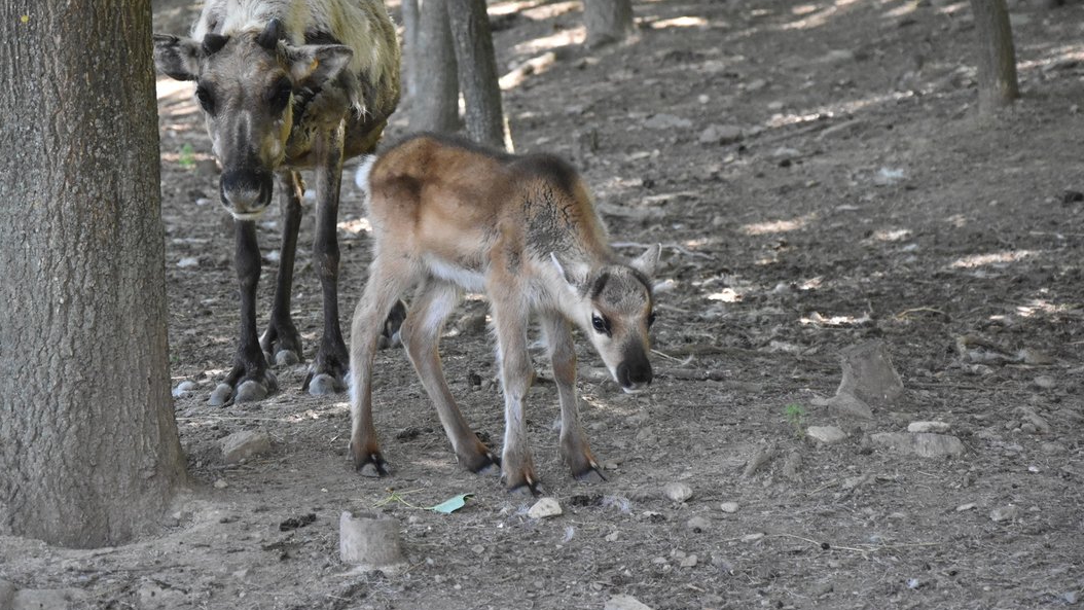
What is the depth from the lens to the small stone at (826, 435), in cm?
1186.7
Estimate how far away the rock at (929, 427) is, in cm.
1194.5
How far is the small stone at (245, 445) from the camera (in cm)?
1195.3
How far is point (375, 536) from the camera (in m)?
9.80
